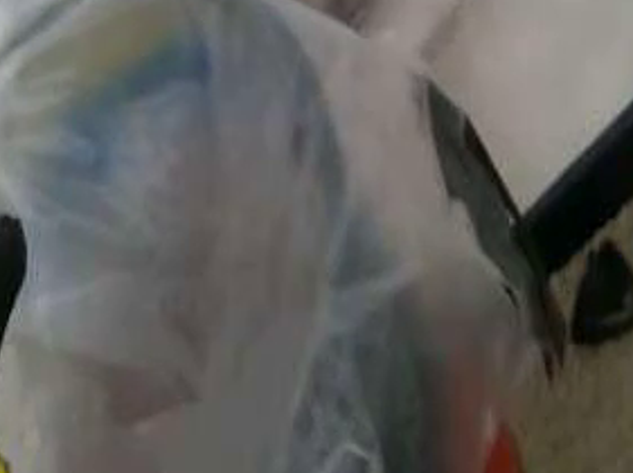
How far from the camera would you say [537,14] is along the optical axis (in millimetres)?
486

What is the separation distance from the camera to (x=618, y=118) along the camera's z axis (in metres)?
0.526

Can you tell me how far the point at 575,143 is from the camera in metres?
0.534

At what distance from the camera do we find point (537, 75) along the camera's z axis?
1.662 feet

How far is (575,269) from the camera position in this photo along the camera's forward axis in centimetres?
56.4

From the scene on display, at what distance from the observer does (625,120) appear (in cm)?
52.3

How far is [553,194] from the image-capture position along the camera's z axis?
1.802 ft

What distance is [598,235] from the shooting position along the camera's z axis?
559 mm

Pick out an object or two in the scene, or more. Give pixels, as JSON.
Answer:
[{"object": "bag", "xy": [212, 194]}]

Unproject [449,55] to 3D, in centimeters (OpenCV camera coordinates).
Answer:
(8.7, -9.0, 49.1)
